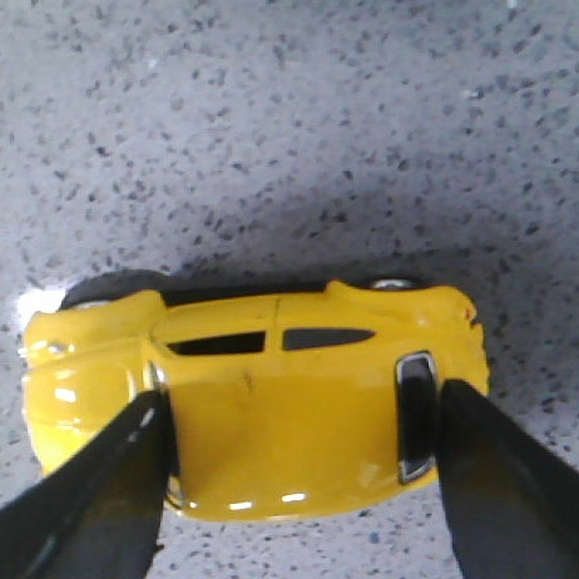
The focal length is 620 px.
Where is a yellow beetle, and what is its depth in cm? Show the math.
Pixel: (301, 394)
Edges: (251, 295), (262, 519)
Apparent span = sqrt((262 - 251)^2 + (519 - 295)^2) = 224 px
True span ≈ 4.3 cm
Depth = focal length * true span / apparent span = 620 * 4.3 / 224 = 11.9 cm
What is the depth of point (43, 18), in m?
0.139
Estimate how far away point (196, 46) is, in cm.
14.0
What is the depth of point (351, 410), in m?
0.113
